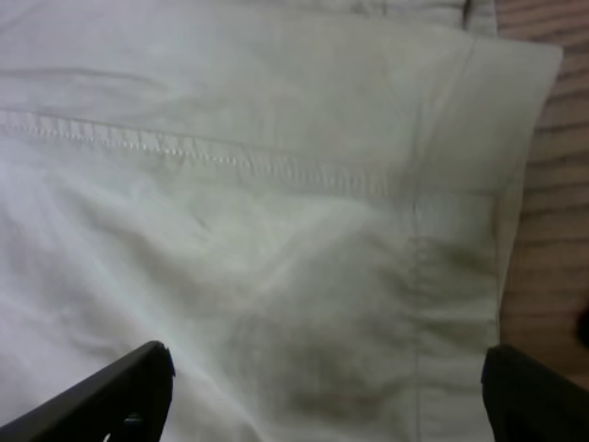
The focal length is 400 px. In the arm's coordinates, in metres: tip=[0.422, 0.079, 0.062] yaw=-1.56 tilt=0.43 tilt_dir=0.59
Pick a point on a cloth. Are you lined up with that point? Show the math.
Cloth: at (230, 171)
Going straight down, the gripper lands at: (368, 293)
Gap right in the picture ≈ -0.061 m
Gap up in the picture ≈ 0.050 m
Picture right, in the arm's axes = (cos(yaw), sin(yaw)) = (cos(-1.56), sin(-1.56)) = (0.011, -1.000)
Picture up, in the arm's axes = (-sin(yaw), cos(yaw)) = (1.000, 0.011)
Move = gap right × picture right + gap up × picture up = -0.061 × (0.011, -1.000) + 0.050 × (1.000, 0.011) = (0.049, 0.062) m
Goal = tip + move = (0.422, 0.079) + (0.049, 0.062) = (0.471, 0.141) m
Length of the move = √(0.049² + 0.062²) = 0.079 m
Lined up (within 0.02 m)? 0.079 ≥ 0.02, so no
